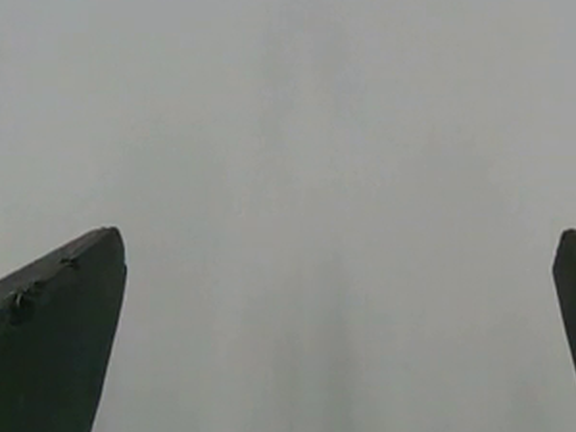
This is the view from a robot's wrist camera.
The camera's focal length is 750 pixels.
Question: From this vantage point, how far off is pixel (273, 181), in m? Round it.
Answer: 0.40 m

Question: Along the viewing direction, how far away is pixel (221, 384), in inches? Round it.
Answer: 13 in

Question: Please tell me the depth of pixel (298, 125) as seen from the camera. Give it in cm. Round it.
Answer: 42 cm

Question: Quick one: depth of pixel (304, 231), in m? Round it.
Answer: 0.38 m

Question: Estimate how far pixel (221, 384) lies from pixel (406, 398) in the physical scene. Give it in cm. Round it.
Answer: 8 cm

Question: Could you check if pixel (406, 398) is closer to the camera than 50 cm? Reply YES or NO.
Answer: YES

